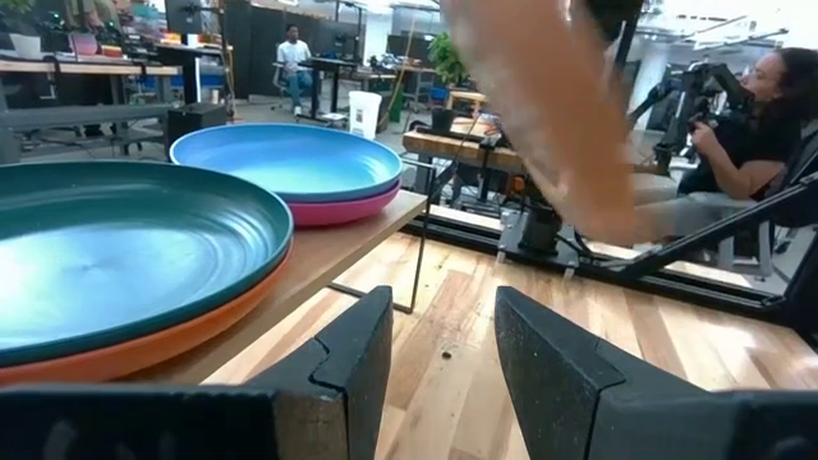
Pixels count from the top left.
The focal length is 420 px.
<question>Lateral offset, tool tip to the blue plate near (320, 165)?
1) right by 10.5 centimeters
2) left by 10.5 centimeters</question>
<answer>2</answer>
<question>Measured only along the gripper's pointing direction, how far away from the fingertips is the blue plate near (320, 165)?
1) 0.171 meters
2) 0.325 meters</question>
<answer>2</answer>
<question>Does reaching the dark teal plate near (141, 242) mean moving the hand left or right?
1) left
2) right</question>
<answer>1</answer>
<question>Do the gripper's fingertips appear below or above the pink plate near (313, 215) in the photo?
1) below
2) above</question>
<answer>1</answer>
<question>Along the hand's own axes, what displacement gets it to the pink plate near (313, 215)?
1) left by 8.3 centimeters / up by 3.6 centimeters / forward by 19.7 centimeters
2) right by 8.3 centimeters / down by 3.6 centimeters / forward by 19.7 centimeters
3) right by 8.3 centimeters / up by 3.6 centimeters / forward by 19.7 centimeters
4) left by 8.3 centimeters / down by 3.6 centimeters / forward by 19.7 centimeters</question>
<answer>4</answer>
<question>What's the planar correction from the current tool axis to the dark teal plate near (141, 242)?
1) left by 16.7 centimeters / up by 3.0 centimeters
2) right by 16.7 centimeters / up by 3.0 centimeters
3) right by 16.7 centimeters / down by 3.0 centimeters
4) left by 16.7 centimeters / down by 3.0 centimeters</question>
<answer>4</answer>
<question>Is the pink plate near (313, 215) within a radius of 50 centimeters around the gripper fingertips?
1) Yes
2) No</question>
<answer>1</answer>
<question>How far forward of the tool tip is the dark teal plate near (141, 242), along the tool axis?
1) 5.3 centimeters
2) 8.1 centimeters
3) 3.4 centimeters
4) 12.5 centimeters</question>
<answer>4</answer>
